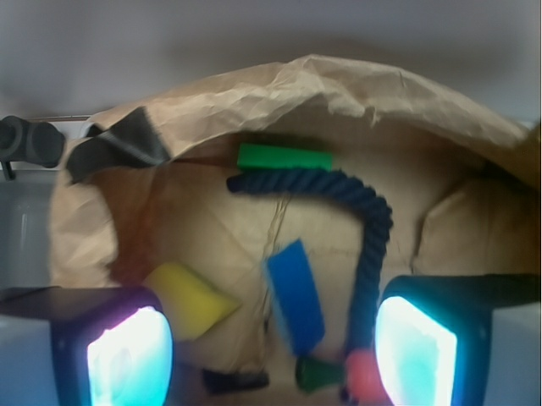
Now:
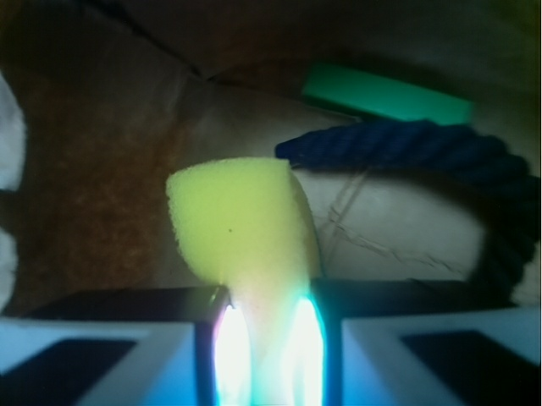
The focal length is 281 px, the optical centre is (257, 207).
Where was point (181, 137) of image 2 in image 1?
[153, 204]
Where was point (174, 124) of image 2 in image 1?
[147, 197]
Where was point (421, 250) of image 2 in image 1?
[328, 247]
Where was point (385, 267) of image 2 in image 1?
[309, 263]
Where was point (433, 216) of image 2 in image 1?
[329, 225]
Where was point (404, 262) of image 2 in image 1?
[319, 257]
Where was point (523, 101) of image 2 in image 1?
[367, 147]
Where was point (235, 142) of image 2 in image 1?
[194, 201]
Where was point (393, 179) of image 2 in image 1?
[301, 207]
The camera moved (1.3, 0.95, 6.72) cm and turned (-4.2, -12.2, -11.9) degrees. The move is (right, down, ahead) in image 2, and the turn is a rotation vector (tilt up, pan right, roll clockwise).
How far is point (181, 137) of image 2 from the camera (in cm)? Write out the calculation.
Same point in image 1: (153, 204)
Lens distortion: small
With the camera's turn undone = (153, 204) rotated by (4.2, 12.2, 11.9) degrees = (221, 170)
Shift in x = 221 - 181 = 40 px
Pixels from centre = 221 - 257 = -36 px
Depth = (focal length * move right - pixels from centre * move ahead) / shift = (281 * 1.3 - (-36) * 6.72) / 40 = (365.3 - (-241.92)) / 40 = 607.22 / 40 = 15.2 cm
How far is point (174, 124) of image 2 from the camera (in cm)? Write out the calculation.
Same point in image 1: (147, 197)
Lens distortion: small
With the camera's turn undone = (147, 197) rotated by (4.2, 12.2, 11.9) degrees = (217, 162)
Shift in x = 217 - 174 = 43 px
Pixels from centre = 217 - 257 = -40 px
Depth = (focal length * move right - pixels from centre * move ahead) / shift = (281 * 1.3 - (-40) * 6.72) / 43 = (365.3 - (-268.8)) / 43 = 634.1 / 43 = 14.7 cm
